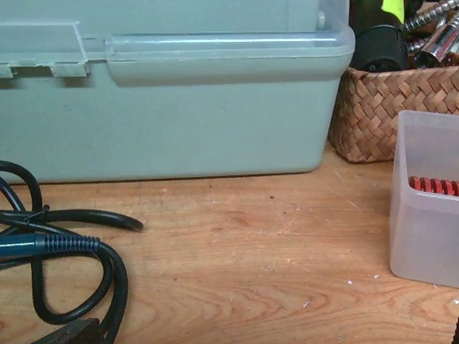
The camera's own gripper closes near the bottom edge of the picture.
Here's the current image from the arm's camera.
Counting only the direction the gripper points, the grey toolbox located at (157,82) is ahead of the jaw tips by 0.189 metres.
The alignment correction needed for the wicker basket located at (454,96) in the tool frame is 0.151 metres to the right and 0.024 metres up.
The lateral correction needed for the grey toolbox located at (157,82) is to the left.
